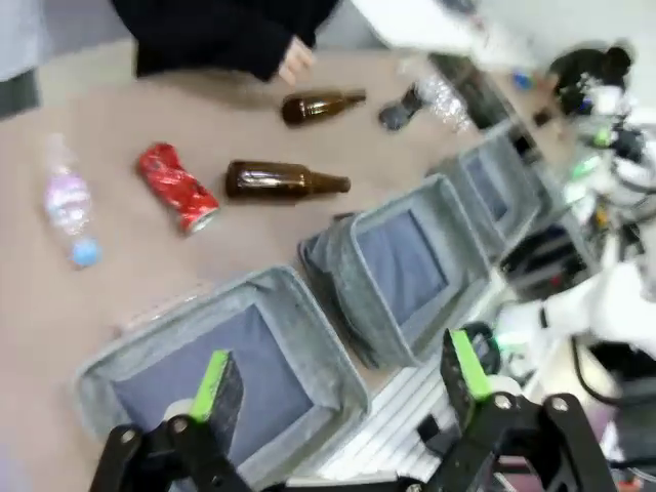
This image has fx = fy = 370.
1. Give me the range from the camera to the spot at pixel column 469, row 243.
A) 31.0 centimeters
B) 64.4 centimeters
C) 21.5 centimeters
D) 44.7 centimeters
B)
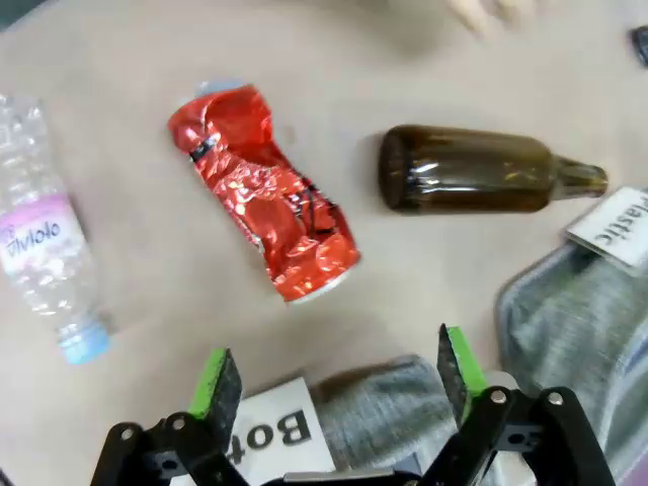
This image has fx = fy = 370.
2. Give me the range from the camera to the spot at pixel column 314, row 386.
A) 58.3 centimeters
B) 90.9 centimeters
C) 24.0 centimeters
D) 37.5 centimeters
C)
